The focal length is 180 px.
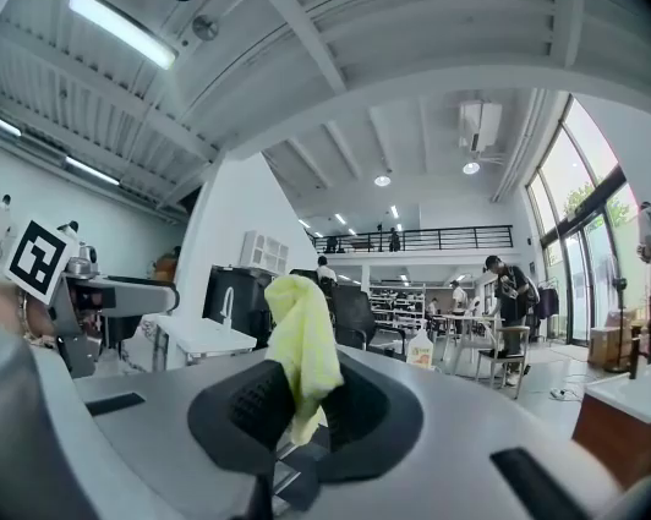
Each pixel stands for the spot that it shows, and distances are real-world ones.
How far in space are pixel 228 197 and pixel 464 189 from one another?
6.90 m

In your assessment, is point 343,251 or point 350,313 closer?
point 350,313

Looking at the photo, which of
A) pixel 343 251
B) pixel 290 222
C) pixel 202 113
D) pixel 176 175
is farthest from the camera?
pixel 343 251

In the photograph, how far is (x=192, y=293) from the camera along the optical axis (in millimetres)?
1537

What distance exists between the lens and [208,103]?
1.36 m

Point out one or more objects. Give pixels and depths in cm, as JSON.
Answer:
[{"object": "cloth", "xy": [304, 335], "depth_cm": 8.6}]

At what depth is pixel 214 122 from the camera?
1634 millimetres

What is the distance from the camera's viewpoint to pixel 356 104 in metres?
1.22

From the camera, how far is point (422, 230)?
5800 millimetres

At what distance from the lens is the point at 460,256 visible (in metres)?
5.17

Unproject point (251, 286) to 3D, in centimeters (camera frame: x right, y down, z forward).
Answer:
(-69.9, 26.0, 165.8)

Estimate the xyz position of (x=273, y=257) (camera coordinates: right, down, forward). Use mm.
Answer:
(-998, -42, 3449)

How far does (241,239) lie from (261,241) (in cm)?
36.5

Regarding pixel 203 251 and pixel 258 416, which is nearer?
pixel 258 416

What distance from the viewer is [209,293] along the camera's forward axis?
1.69 meters

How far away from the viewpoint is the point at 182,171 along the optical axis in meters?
2.49

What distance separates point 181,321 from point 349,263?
5861 millimetres

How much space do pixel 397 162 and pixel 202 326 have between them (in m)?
6.54
